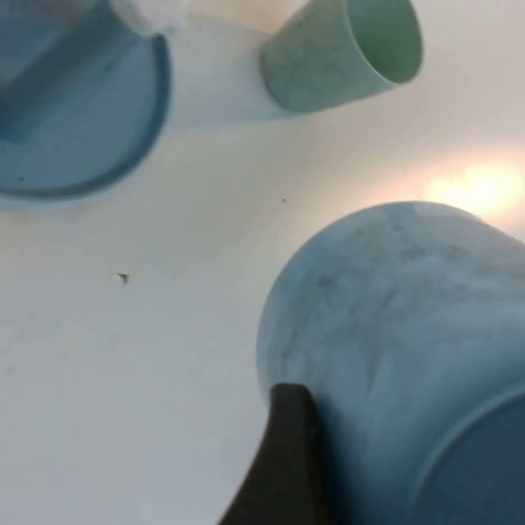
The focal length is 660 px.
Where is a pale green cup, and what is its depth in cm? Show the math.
Location: (341, 51)
Endpoints: (262, 67), (419, 30)
Size in the image = √((419 - 262)² + (67 - 30)²) = 161 px
Physical size ≈ 10.6 cm
Depth = focal length · physical size / size in the image = 660 · 10.6 / 161 = 43.5 cm
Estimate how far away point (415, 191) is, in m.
0.56
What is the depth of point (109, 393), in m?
0.35
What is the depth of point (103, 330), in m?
0.35
